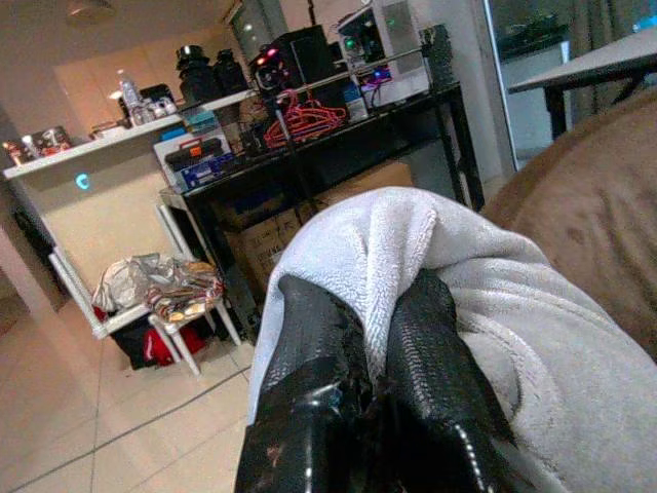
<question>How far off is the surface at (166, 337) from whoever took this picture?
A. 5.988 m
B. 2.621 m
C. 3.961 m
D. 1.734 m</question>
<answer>D</answer>
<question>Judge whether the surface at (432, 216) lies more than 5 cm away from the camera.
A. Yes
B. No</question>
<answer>A</answer>
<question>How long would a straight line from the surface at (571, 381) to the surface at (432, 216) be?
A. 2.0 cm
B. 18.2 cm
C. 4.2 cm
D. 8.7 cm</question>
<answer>C</answer>
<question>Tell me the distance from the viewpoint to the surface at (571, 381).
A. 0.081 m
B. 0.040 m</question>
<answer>A</answer>
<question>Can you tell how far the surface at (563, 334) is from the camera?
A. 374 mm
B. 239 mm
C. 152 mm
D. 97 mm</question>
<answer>D</answer>
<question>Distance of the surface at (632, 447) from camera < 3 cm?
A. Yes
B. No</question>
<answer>B</answer>
